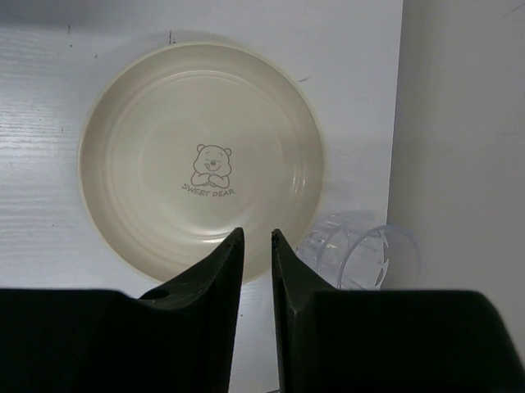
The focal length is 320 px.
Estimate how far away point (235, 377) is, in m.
0.32
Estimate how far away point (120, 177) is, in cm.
25.1
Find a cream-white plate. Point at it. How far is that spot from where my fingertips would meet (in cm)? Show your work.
Where the fingertips would meet: at (257, 235), depth ~ 14.9 cm
Cream-white plate: at (201, 146), depth ~ 27.1 cm
Forward = object depth - fingertip depth = 27.1 - 14.9 = 12.2 cm
Right of the fingertips ~ -5.2 cm
Down from the fingertips ~ -5.9 cm
Total distance = sqrt(forward**2 + right**2 + down**2) = sqrt(12.2**2 + (-5.2)**2 + (-5.9)**2) = 14.5 cm
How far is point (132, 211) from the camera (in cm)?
25.8
